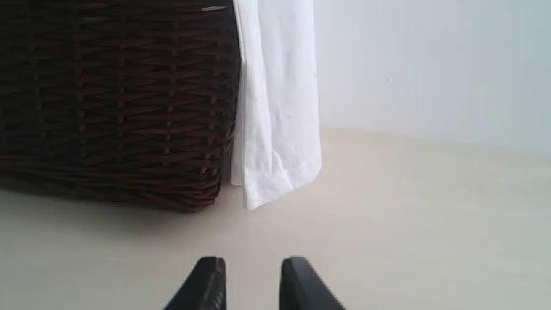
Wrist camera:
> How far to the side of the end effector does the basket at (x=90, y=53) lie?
Left: 129 millimeters.
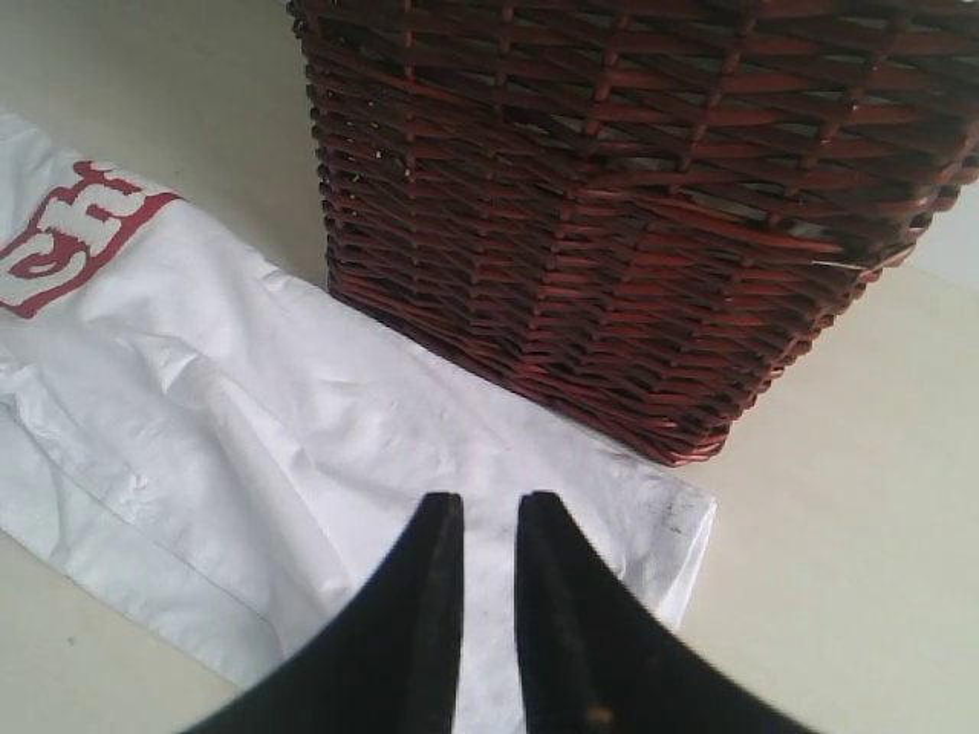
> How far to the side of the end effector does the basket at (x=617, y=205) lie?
Right: 57 millimeters.
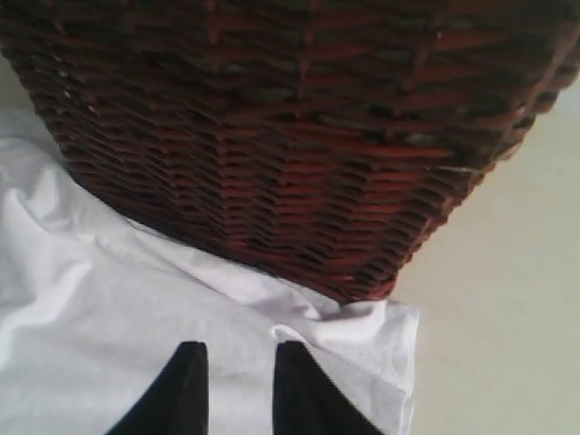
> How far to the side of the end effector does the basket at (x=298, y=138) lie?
Right: 29 millimeters.
